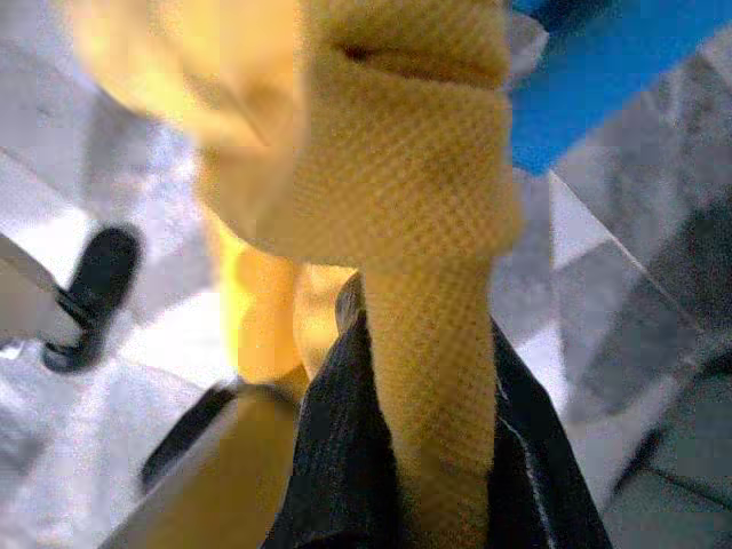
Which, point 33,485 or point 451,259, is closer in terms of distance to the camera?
point 451,259

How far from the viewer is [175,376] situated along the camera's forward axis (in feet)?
2.102

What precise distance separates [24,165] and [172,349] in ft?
0.982

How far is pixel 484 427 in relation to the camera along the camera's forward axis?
2.28 inches

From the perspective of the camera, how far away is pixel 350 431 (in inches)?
2.39

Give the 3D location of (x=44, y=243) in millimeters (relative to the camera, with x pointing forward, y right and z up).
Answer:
(600, -416, 35)

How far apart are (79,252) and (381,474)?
66.6cm

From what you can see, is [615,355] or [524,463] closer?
[524,463]

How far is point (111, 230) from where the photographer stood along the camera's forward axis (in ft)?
2.005

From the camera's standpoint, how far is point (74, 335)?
0.582 m

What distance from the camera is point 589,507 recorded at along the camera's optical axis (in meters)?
0.056

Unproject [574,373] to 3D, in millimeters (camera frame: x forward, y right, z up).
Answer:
(705, 319, -158)

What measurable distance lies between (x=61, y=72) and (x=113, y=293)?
288 mm

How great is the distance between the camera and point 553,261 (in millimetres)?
693

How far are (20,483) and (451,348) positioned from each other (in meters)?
0.782

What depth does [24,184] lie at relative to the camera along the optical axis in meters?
0.593

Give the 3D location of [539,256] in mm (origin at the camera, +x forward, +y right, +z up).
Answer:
(690, 258, 19)

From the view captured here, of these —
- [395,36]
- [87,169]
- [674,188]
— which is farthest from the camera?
[674,188]

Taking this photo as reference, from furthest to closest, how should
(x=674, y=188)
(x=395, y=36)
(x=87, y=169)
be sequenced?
1. (x=674, y=188)
2. (x=87, y=169)
3. (x=395, y=36)

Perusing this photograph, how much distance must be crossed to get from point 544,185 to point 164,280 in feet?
1.833

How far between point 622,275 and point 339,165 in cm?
76.7

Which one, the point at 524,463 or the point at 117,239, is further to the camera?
the point at 117,239

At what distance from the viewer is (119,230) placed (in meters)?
0.612
